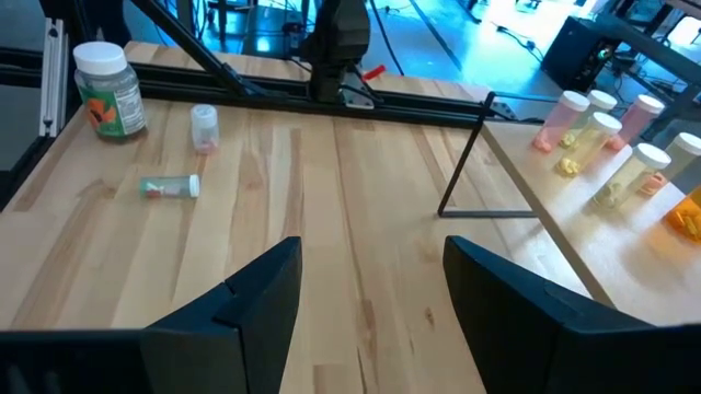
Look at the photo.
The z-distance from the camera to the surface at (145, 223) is 39 cm.
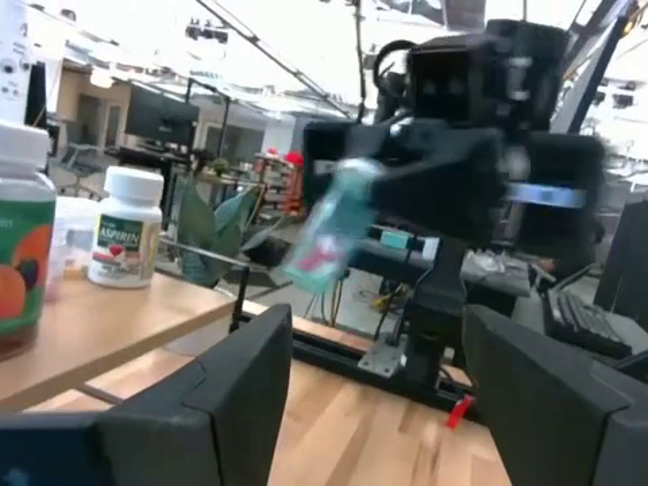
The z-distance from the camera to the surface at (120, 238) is 35 cm.
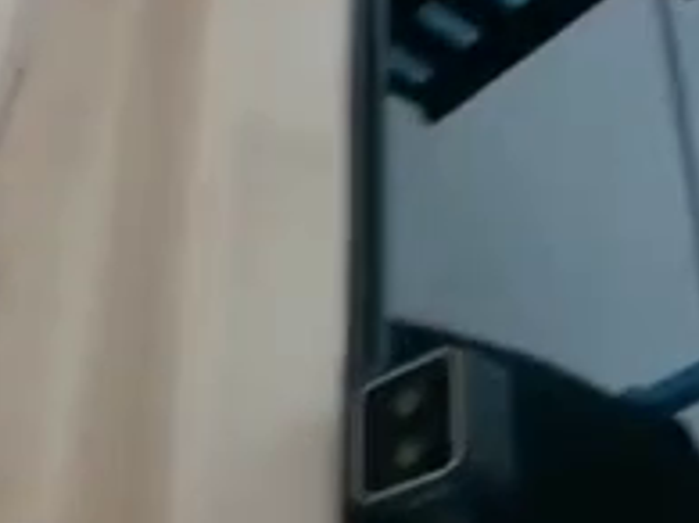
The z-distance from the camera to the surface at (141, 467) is 33 cm.
